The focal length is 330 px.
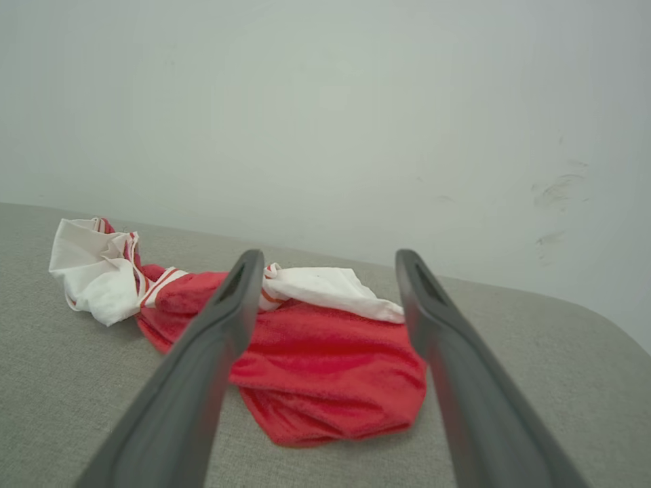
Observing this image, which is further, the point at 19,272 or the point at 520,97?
the point at 520,97

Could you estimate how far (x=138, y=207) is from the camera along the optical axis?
74.2 cm

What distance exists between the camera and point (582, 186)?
582 mm

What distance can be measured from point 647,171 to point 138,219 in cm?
101.7

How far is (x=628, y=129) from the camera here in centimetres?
53.5

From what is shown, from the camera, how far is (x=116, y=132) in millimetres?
681

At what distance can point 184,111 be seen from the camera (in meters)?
0.640

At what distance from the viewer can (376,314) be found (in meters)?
0.264

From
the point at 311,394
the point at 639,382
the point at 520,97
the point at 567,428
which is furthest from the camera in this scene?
the point at 520,97

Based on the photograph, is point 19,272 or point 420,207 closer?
point 19,272

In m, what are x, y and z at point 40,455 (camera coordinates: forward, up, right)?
(0.199, -0.133, -0.179)

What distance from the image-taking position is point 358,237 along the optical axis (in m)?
0.688

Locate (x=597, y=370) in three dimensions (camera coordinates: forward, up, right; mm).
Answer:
(329, -130, 278)

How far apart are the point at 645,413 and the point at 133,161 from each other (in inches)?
34.63

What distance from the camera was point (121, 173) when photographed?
715mm

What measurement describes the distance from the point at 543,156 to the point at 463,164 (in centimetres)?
13.6

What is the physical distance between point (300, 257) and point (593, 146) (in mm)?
538

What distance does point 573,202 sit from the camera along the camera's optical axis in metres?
0.597

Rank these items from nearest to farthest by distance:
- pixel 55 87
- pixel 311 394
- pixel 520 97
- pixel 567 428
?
pixel 311 394 → pixel 567 428 → pixel 520 97 → pixel 55 87

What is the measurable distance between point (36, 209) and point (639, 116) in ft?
3.385

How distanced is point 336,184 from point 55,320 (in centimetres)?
48.1

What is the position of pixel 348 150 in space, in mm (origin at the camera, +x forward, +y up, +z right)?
(621, 176, 44)

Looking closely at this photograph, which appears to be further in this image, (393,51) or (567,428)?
(393,51)
